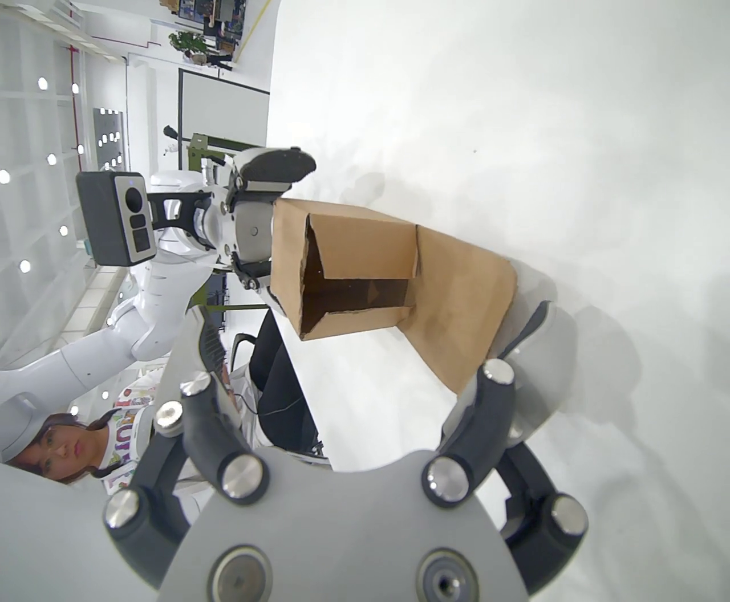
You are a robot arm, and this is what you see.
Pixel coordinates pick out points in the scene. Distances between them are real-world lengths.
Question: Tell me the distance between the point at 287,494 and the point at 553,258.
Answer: 5.0 inches

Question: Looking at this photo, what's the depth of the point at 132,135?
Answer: 200.7 inches

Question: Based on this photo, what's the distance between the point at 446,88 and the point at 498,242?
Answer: 4.1 inches

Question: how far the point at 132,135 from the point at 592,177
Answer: 286.3 inches

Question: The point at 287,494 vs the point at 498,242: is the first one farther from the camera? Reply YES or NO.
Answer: NO

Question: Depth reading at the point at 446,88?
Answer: 6.3 inches

